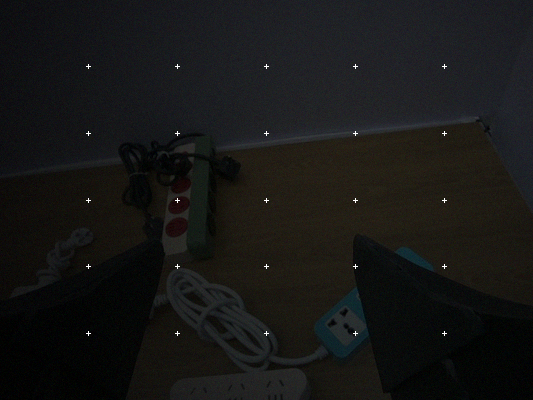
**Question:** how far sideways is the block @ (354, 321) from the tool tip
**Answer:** Close to 4.0 inches right.

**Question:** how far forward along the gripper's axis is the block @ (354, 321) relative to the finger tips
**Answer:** Still 2.0 inches.

